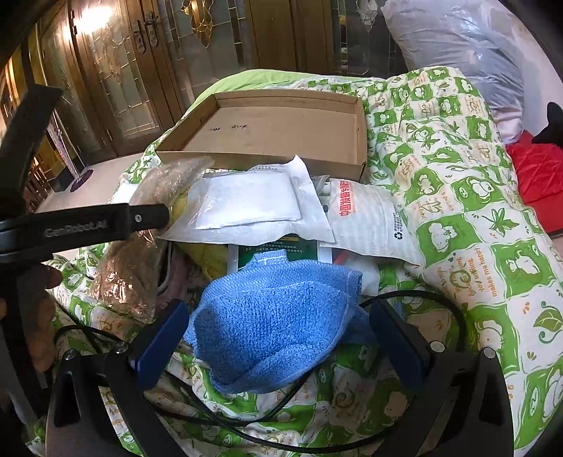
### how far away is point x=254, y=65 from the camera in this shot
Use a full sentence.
The estimated depth of point x=254, y=65 from the camera is 874 mm.

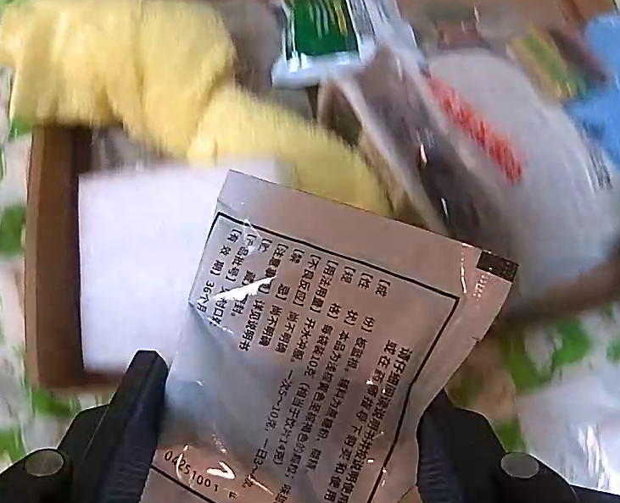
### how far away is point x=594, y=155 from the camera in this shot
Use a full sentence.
The estimated depth of point x=594, y=155 from the camera is 180 mm.

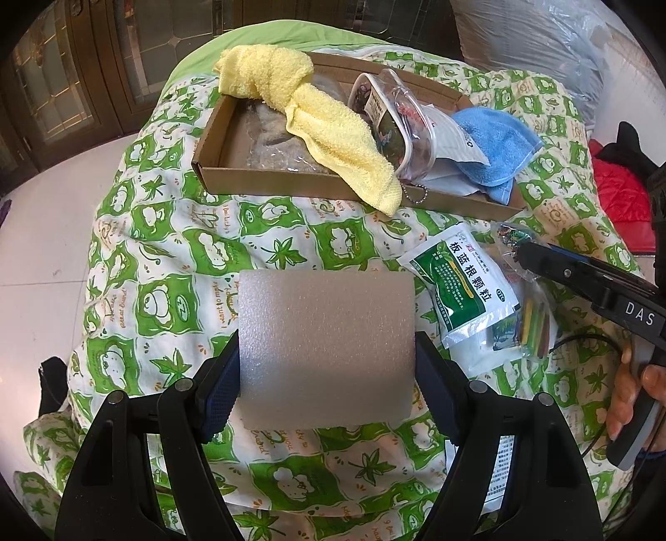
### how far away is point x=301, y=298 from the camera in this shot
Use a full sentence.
The estimated depth of point x=301, y=298 from the camera is 99 mm.

